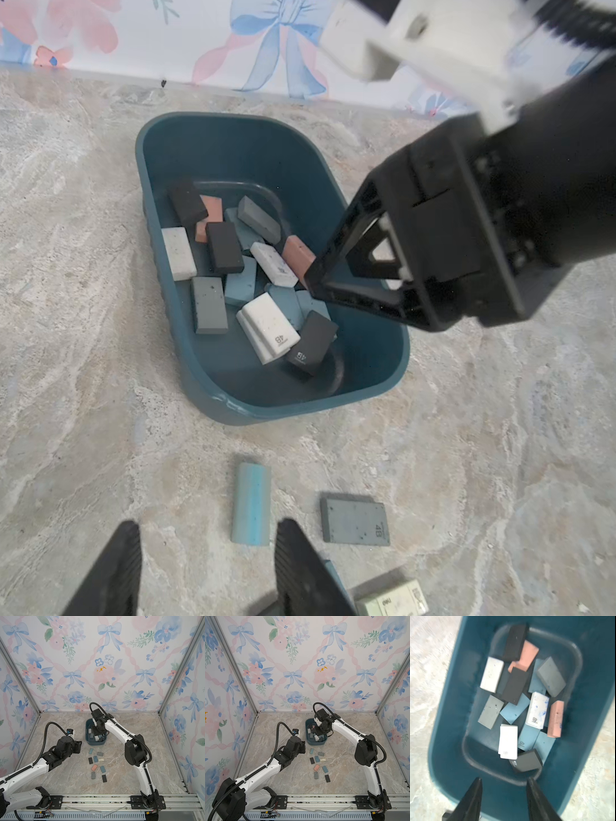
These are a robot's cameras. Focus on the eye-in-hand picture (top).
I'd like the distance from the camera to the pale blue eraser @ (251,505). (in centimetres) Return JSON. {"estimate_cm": 23}
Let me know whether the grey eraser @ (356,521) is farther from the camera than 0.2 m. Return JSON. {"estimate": true}
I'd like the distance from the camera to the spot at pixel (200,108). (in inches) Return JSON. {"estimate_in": 16}
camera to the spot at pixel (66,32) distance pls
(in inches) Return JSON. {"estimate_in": 14}
